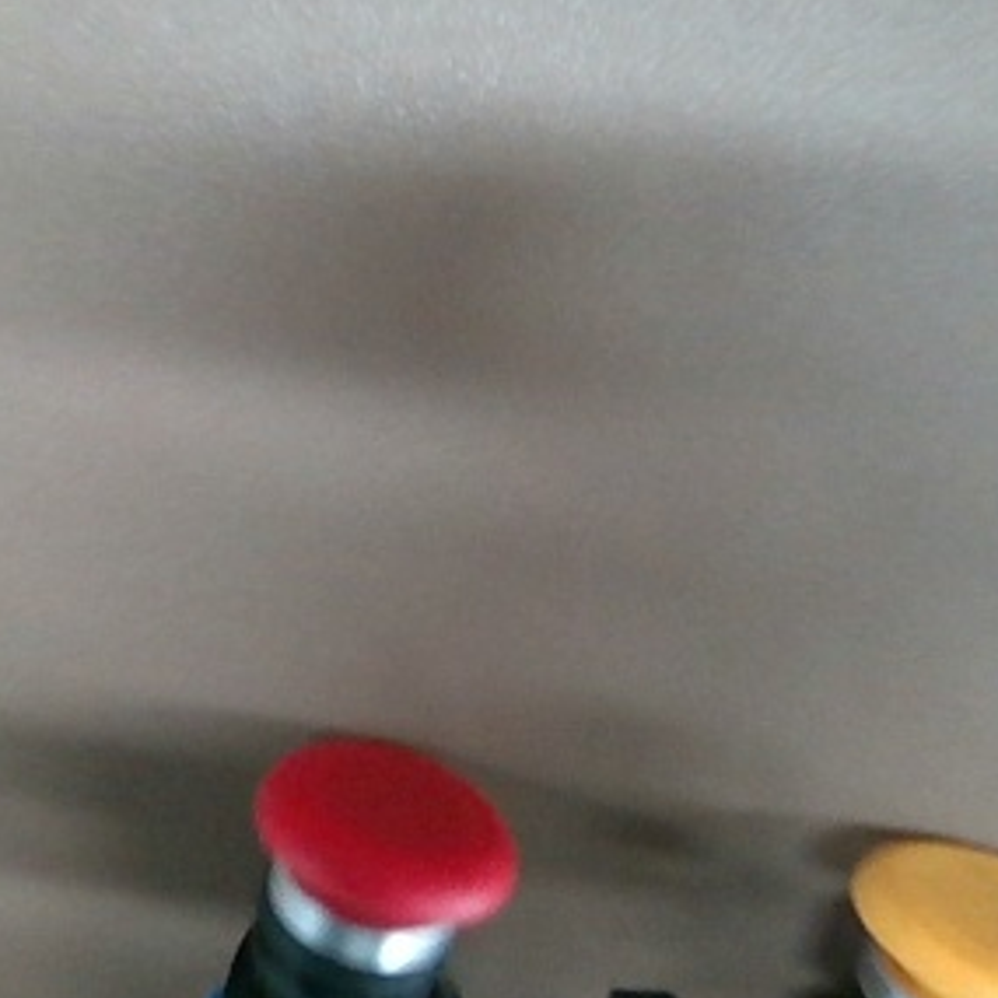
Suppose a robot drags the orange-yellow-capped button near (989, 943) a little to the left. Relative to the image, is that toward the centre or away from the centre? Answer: toward the centre
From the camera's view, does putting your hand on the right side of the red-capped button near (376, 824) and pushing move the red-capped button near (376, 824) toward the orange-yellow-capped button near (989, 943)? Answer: no
